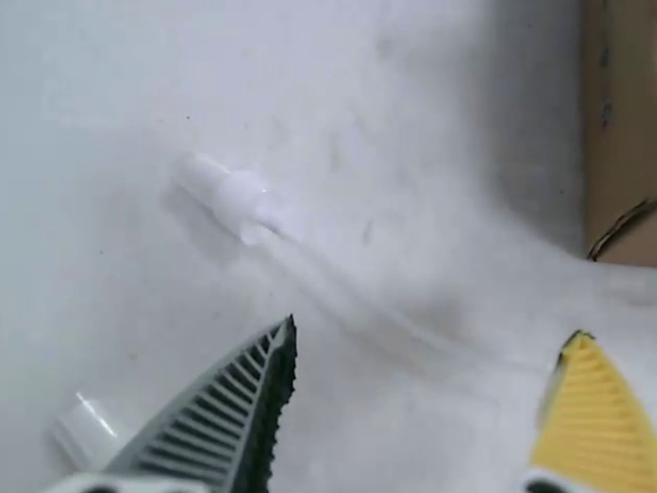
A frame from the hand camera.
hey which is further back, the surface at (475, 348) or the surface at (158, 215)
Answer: the surface at (158, 215)
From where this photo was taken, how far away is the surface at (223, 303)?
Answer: approx. 17.3 cm
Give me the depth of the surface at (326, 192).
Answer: approx. 18.1 cm
